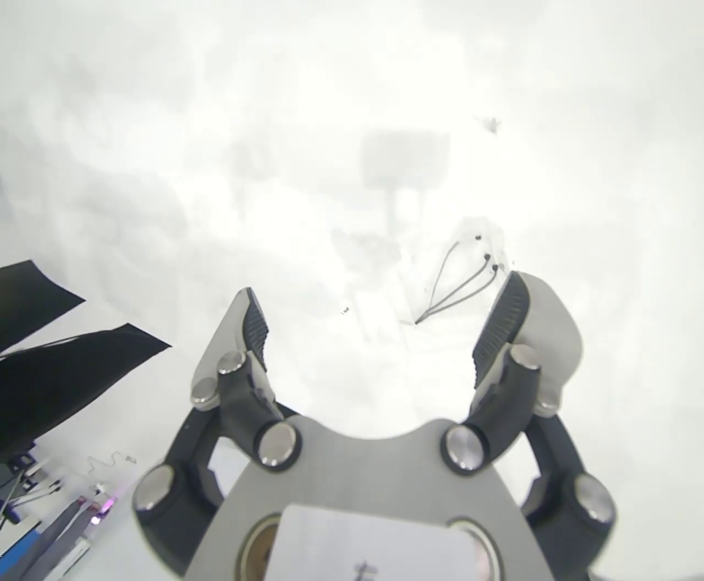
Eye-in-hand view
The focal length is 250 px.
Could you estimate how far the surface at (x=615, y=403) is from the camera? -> Roughly 0.231 metres from the viewpoint.
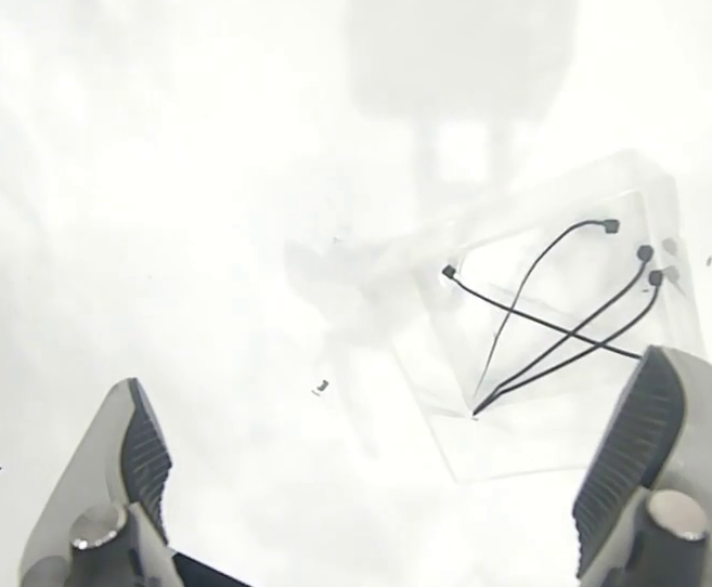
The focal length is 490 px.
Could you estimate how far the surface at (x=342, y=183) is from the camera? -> Roughly 0.191 metres from the viewpoint.
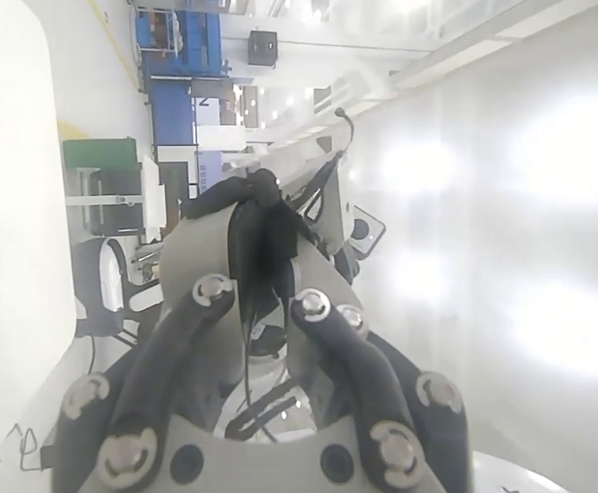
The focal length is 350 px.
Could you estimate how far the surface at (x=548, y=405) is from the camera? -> Roughly 3.266 metres from the viewpoint.
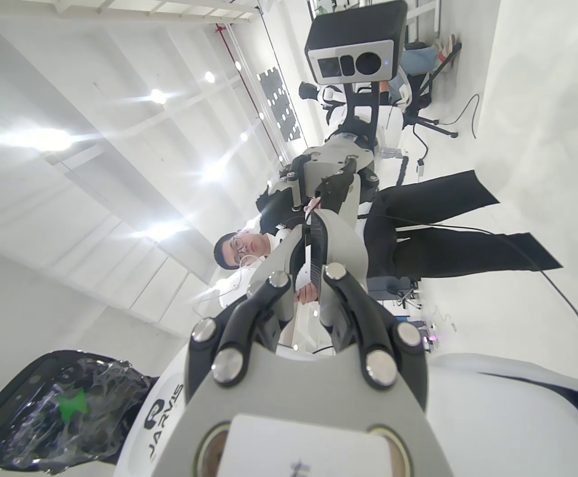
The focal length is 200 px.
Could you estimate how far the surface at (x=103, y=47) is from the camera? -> Roughly 3.446 metres from the viewpoint.
